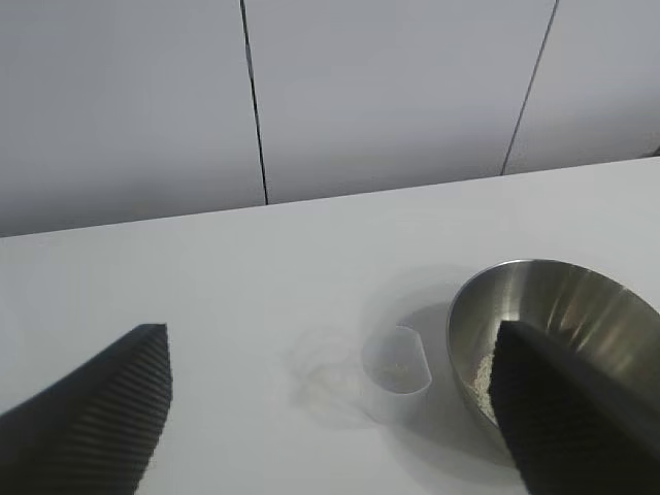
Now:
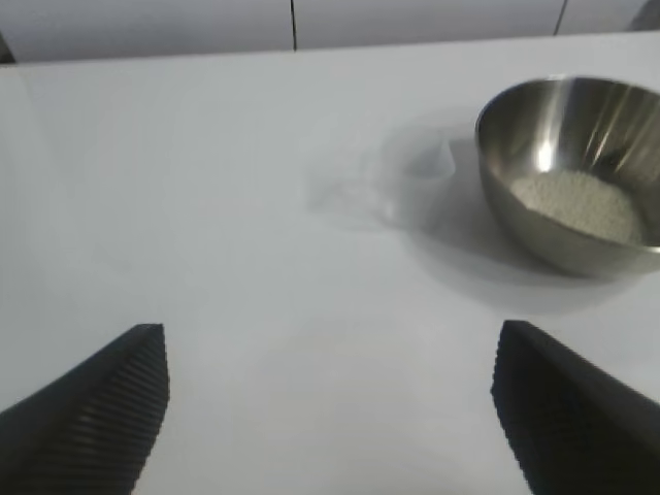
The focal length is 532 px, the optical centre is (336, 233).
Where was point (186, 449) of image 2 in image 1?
out of view
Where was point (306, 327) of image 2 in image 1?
out of view
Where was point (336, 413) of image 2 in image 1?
out of view
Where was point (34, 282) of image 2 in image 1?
out of view
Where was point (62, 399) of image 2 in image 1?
on the gripper
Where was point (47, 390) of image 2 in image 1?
on the gripper
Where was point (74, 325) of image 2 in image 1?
out of view
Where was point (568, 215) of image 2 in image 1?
hidden
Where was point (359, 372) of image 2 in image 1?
out of view
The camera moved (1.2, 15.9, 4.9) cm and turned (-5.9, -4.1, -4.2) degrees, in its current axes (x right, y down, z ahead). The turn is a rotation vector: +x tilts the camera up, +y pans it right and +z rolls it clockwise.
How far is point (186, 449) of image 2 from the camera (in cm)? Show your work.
Same point in image 1: out of view, so can't triangulate
Depth ≈ 33.9 cm
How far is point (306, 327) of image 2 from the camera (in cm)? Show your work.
Same point in image 1: out of view, so can't triangulate
Depth ≈ 39.9 cm
